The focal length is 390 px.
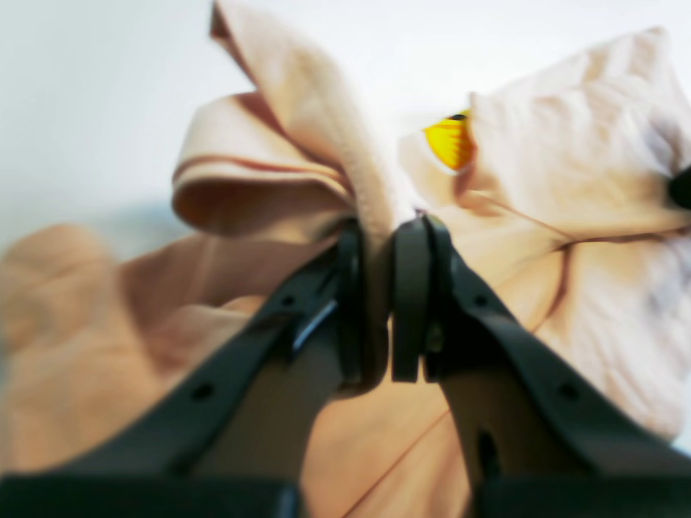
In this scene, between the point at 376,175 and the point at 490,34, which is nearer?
the point at 376,175

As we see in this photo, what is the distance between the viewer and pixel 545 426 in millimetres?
55

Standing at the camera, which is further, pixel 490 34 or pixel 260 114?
pixel 490 34

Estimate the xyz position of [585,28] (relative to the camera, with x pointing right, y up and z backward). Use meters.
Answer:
(0.196, 0.189, -0.298)

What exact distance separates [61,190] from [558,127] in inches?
11.60

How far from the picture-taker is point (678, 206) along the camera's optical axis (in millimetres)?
242

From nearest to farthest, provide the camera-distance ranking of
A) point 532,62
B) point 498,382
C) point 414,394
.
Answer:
point 498,382 < point 414,394 < point 532,62

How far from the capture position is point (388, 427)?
18.5 centimetres

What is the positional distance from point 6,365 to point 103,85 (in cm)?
15.2

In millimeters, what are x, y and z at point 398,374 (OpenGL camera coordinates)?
(14, -30, -99)

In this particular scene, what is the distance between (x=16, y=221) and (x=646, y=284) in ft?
1.136

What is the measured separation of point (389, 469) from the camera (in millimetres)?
179

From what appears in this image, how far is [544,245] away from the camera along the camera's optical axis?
0.225m

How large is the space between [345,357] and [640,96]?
1.035 ft

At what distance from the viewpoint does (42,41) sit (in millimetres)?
241

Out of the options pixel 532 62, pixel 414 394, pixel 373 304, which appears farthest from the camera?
pixel 532 62

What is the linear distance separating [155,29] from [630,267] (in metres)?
0.327

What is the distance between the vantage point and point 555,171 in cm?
24.0

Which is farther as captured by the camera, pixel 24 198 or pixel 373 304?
pixel 24 198

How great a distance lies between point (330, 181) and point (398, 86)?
173mm

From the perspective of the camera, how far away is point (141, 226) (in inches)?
8.21

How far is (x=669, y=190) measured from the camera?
0.244 meters

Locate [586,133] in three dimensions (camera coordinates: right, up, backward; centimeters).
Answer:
(16.7, 8.7, -25.3)
